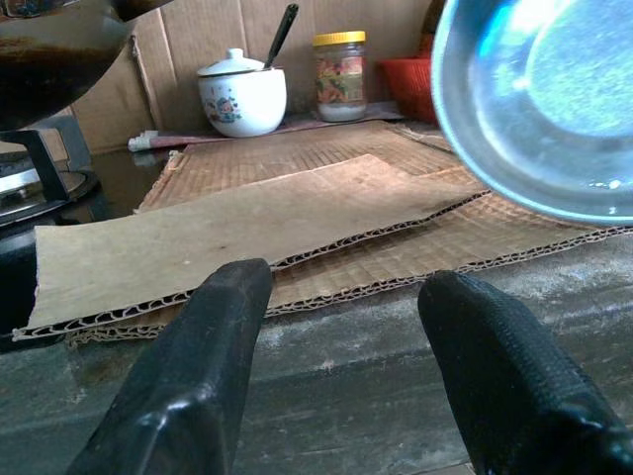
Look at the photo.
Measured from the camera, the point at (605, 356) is 0.167 meters away.
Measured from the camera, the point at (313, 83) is 0.646 meters away.
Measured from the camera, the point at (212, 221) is 0.246 meters away.
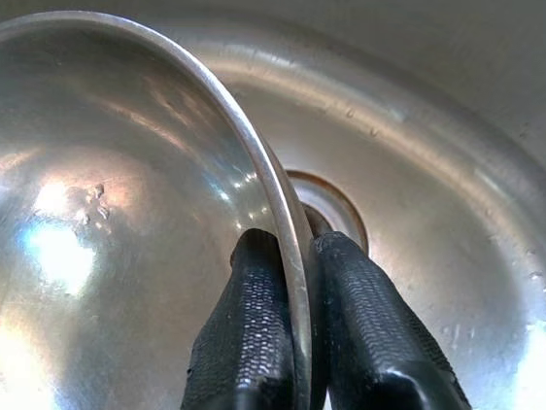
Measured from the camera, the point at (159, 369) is 0.114 meters away.
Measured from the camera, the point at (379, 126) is 0.312 meters away.
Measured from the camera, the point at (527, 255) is 0.280 meters away.
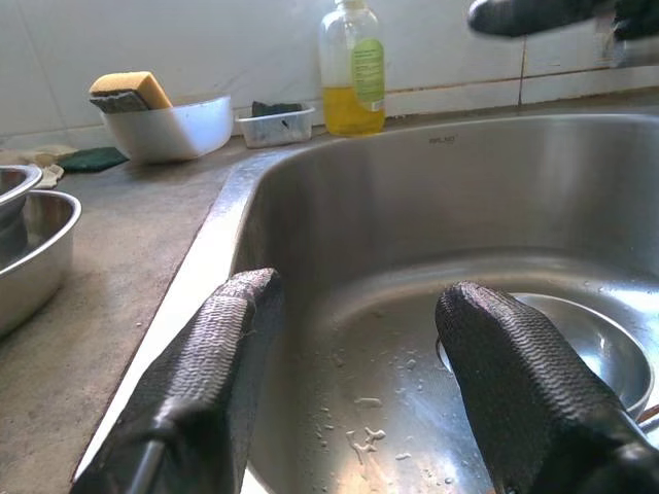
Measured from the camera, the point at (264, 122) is 0.441 meters away.
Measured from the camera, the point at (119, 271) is 0.220 meters away.
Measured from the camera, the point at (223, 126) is 0.444 meters away.
